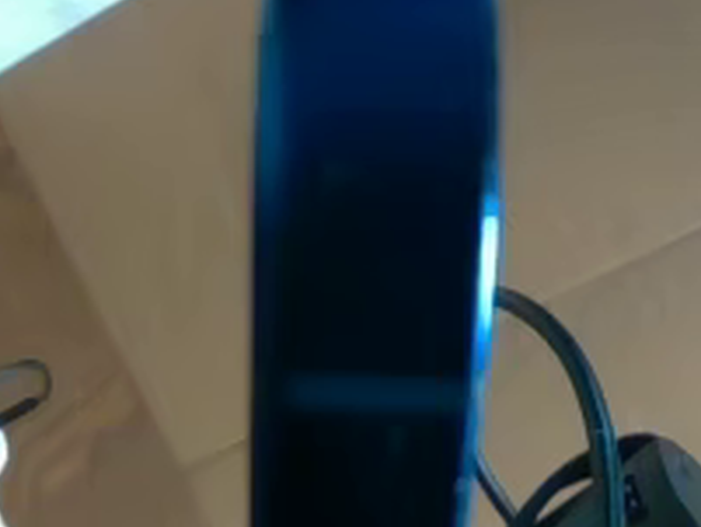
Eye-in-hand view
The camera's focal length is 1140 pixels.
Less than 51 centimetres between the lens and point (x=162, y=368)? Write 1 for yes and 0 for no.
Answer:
0
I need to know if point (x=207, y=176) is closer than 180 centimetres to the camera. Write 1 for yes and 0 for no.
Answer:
1
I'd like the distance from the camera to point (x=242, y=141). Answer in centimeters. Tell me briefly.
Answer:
Looks like 103.2 centimetres.
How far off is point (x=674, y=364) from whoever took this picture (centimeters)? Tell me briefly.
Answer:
Looks like 97.8 centimetres.
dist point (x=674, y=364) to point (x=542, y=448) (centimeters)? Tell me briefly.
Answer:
roughly 13.5 centimetres
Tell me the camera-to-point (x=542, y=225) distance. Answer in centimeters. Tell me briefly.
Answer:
Point (x=542, y=225) sits about 98.5 centimetres away.
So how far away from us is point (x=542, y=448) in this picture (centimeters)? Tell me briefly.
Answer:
It's 99.6 centimetres away.
